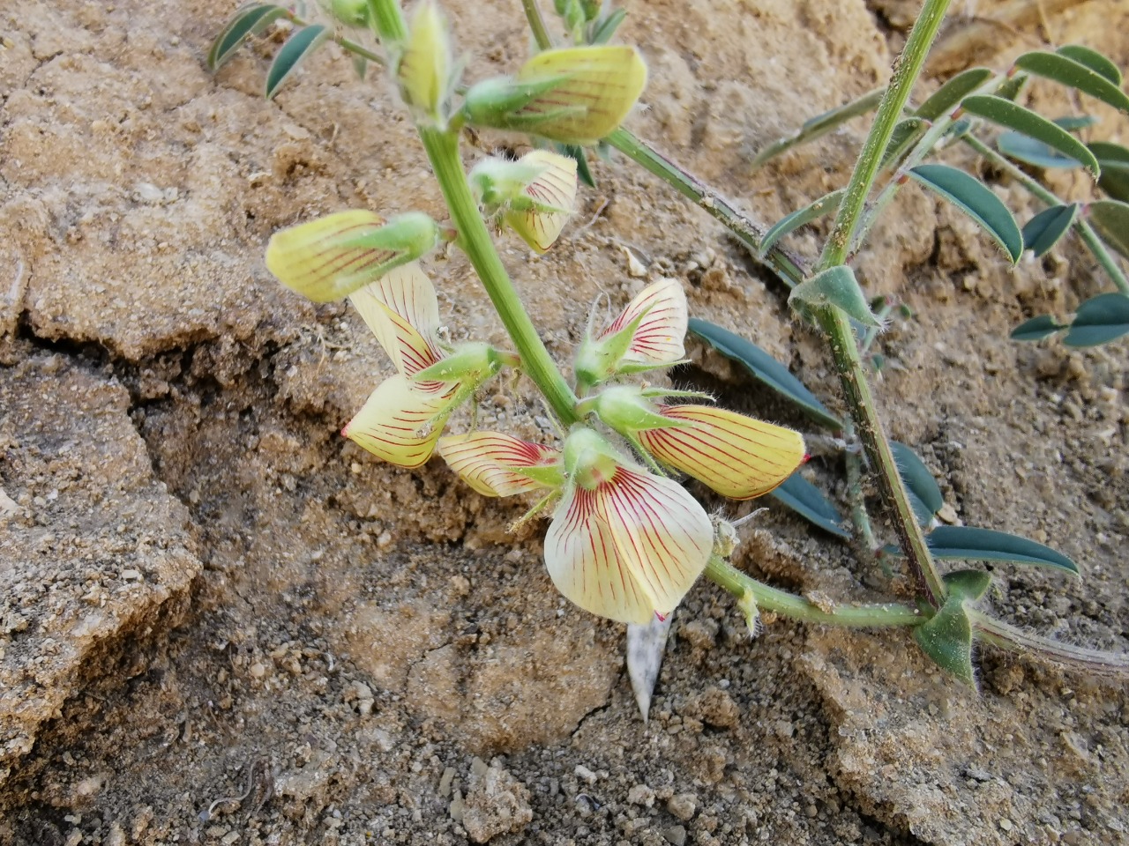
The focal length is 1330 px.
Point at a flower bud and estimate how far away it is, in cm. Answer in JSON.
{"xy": [563, 95], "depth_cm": 13.1}
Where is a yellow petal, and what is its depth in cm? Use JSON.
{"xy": [726, 449], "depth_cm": 15.0}
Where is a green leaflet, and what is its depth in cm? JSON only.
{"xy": [989, 548], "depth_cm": 18.5}
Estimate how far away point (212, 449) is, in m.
0.191
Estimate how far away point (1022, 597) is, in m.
0.197
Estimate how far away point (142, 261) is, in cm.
19.2
